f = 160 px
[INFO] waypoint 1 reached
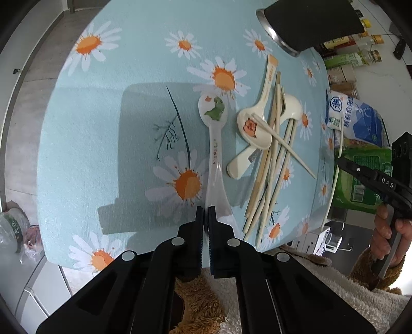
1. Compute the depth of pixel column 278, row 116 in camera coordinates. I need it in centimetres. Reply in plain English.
The camera is 15.9cm from pixel column 278, row 116.
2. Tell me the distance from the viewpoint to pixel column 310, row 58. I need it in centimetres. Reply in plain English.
Maybe 23.9cm.
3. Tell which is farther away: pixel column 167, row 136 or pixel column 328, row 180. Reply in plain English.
Farther: pixel column 328, row 180
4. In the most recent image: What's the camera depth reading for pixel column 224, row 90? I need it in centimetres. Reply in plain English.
Maybe 13.7cm.
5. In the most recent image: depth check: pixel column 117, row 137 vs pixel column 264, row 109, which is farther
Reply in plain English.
pixel column 264, row 109
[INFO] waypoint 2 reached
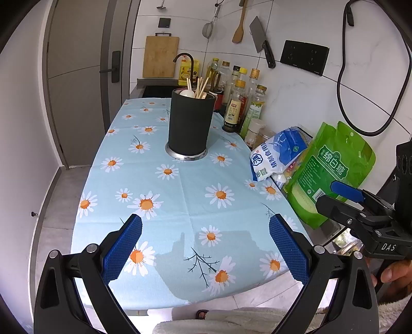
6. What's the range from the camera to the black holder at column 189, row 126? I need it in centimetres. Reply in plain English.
35.8cm.
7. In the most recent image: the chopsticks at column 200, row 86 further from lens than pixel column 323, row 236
yes
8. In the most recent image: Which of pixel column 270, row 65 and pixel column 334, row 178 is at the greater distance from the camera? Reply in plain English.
My answer is pixel column 270, row 65.
